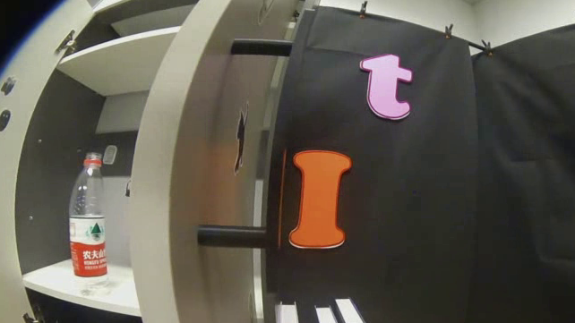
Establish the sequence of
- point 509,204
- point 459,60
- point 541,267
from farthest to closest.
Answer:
point 459,60, point 509,204, point 541,267

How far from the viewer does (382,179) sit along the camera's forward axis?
869 millimetres

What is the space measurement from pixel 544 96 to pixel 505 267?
28.09 inches

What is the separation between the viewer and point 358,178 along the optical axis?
0.868 m

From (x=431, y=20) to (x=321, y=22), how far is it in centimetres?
89.4

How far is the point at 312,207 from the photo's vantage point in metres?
0.837

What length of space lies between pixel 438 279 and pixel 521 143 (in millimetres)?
630

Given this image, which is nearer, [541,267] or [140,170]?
[140,170]

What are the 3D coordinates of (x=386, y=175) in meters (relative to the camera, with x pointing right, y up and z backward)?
(0.312, -0.047, -0.872)

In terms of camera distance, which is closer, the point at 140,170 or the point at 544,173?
the point at 140,170

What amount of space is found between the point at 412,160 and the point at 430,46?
0.590 m

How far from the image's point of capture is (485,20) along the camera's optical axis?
144.2 cm

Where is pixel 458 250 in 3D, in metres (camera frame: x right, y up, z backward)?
(0.583, -0.340, -0.815)

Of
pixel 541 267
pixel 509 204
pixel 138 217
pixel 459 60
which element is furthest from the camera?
pixel 459 60

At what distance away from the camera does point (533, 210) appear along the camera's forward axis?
64.2 centimetres

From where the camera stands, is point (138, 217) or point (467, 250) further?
point (467, 250)

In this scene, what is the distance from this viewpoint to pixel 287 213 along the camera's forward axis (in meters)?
0.841

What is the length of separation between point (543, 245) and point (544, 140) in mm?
398

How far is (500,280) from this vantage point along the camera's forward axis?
0.683m

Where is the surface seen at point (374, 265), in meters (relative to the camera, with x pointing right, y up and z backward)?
(0.266, -0.369, -0.813)

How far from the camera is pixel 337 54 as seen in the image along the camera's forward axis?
0.974 meters

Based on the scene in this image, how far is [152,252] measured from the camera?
0.097m

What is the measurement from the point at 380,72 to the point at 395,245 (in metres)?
0.696
